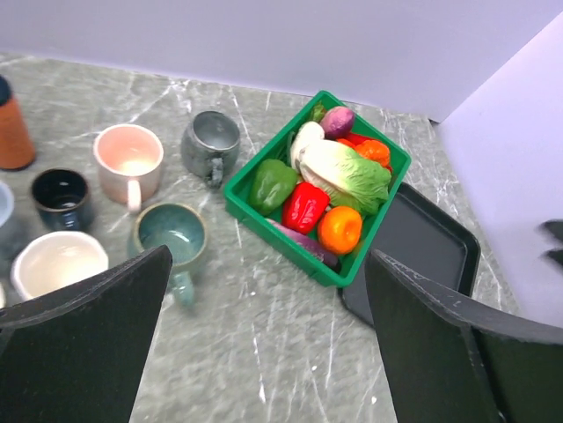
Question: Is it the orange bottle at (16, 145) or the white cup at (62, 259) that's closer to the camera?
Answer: The white cup.

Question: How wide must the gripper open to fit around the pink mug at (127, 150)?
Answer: 0.080 metres.

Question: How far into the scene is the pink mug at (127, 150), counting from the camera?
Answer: 0.508 metres.

